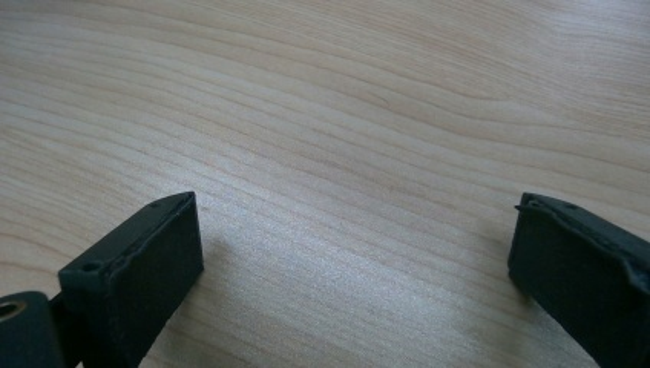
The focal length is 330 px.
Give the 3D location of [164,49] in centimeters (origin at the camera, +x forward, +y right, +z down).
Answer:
(13.8, -6.6, -5.6)

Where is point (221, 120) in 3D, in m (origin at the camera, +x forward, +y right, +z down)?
(0.121, -0.038, -0.023)

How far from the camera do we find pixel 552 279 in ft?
0.223

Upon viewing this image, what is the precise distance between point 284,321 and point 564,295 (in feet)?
0.216

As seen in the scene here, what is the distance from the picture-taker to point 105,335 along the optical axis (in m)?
0.056

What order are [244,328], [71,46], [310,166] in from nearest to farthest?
1. [244,328]
2. [310,166]
3. [71,46]

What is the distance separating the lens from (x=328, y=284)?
0.095 metres

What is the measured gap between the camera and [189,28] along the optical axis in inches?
5.66

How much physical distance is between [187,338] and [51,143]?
8.7 cm

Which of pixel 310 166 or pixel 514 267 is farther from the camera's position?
pixel 310 166

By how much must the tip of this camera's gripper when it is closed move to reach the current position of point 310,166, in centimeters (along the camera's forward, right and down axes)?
(0.0, -1.4, -1.2)

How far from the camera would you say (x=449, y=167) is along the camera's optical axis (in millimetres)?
112

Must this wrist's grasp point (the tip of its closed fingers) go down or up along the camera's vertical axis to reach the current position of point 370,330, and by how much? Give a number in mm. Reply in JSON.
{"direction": "down", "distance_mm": 33}

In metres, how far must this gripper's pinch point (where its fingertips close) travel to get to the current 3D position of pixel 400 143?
0.027

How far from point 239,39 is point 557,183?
0.132 metres

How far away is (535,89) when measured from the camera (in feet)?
0.415

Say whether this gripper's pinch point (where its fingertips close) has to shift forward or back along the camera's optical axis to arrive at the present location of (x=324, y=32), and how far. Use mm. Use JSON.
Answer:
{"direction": "forward", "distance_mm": 29}

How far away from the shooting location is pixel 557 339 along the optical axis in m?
0.088

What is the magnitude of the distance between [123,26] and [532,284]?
0.178 meters

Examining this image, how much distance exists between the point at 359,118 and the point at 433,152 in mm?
29

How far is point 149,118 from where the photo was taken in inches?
4.80

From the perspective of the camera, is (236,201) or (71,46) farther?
(71,46)

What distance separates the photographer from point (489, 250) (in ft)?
0.325

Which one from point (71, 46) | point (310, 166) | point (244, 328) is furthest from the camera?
point (71, 46)

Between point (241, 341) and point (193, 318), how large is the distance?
0.049 ft

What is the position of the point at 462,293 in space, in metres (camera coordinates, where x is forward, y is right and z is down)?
(0.094, 0.039, 0.031)

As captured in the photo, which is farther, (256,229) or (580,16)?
(580,16)
